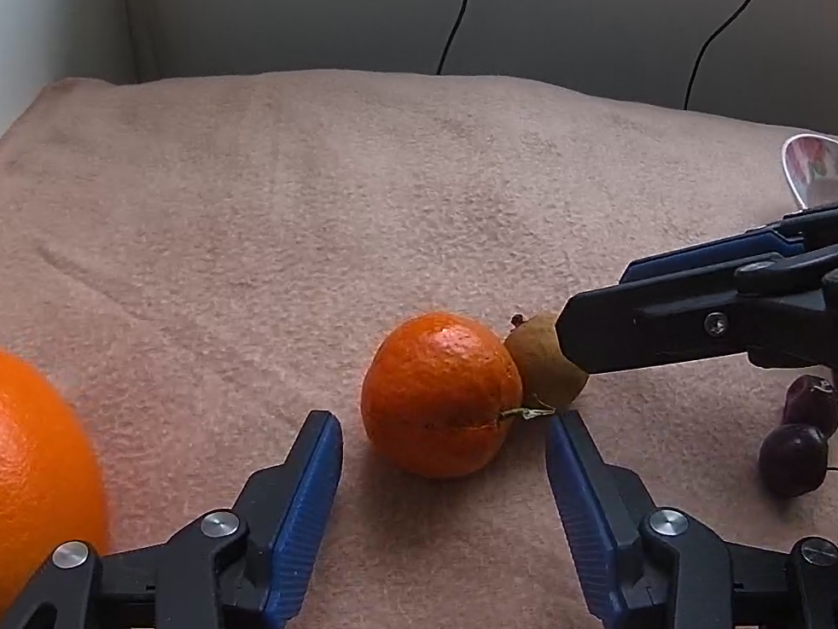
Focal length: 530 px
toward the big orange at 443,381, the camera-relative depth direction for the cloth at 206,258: closer
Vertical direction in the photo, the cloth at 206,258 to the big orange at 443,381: down.
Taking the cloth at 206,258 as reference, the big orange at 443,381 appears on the right side in the photo.
